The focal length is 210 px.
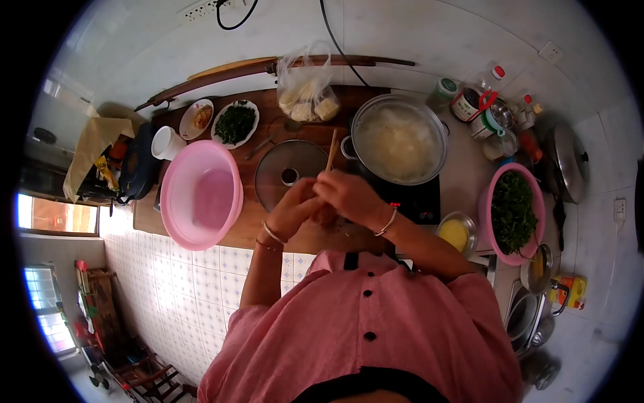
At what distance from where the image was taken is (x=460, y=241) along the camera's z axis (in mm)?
598

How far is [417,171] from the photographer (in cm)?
53.5

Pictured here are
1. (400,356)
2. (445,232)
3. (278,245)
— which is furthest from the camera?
(445,232)

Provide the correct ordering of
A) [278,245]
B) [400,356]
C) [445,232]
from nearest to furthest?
[400,356] < [278,245] < [445,232]

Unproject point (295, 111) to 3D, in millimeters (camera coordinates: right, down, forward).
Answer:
(-135, -310, 619)

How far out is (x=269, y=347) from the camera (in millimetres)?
196

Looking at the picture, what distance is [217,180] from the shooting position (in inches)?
25.07

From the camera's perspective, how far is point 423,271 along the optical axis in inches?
13.21

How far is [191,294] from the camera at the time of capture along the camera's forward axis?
1410mm

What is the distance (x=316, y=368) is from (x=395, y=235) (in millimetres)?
252

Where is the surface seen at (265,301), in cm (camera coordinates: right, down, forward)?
(-13.9, 18.6, 35.8)

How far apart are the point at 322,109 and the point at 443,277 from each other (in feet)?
1.901

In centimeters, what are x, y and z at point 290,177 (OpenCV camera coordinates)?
(-13.5, -8.4, 58.9)

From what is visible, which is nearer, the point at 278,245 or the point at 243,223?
the point at 278,245

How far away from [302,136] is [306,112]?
87 millimetres

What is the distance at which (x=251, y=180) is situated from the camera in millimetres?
641

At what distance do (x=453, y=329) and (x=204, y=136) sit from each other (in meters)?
0.893

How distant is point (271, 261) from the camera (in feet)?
1.180

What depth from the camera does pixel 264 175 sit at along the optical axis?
0.646m

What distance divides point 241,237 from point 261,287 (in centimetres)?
30.5

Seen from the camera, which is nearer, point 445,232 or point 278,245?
point 278,245

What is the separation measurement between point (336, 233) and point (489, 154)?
0.650 m

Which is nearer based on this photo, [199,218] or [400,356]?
[400,356]
